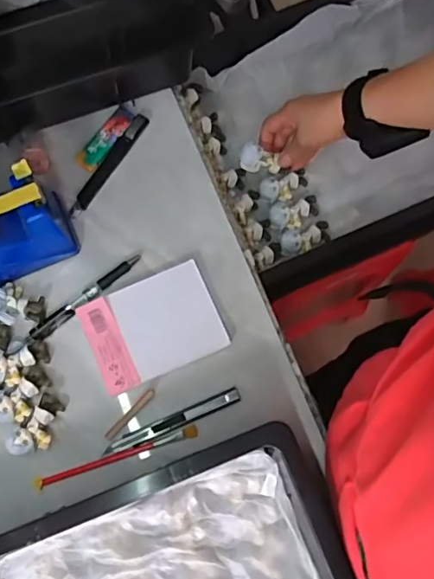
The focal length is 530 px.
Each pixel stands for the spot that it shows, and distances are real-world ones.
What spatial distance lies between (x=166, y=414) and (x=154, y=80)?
349 mm

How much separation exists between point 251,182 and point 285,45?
0.175m

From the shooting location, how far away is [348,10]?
678 millimetres

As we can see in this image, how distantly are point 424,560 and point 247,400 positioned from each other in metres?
0.264

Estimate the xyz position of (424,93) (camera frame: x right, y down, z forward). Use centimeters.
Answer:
(16.4, -15.6, 43.9)

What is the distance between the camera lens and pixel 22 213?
0.470 m

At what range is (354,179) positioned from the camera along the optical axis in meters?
0.692

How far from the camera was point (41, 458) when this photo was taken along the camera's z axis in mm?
495

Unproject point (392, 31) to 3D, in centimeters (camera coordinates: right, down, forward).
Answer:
(22.6, -33.3, 71.3)

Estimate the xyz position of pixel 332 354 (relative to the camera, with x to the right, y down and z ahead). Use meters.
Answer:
(0.259, 0.150, 1.215)

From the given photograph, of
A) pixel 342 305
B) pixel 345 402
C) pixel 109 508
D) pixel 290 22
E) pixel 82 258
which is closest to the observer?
pixel 109 508

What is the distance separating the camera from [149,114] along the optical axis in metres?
0.587

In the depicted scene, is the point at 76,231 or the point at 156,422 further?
the point at 76,231

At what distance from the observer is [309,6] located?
66.5 centimetres

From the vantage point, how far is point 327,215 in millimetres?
680

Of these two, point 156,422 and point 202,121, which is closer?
point 156,422

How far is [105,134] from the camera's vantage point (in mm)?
572

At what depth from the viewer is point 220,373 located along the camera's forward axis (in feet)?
1.722

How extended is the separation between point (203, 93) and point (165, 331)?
1.135 feet

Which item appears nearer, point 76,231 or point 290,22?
point 76,231

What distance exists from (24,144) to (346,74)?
0.435 metres

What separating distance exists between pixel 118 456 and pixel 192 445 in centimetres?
7.3

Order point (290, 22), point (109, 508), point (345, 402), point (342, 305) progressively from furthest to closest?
point (342, 305) → point (290, 22) → point (345, 402) → point (109, 508)
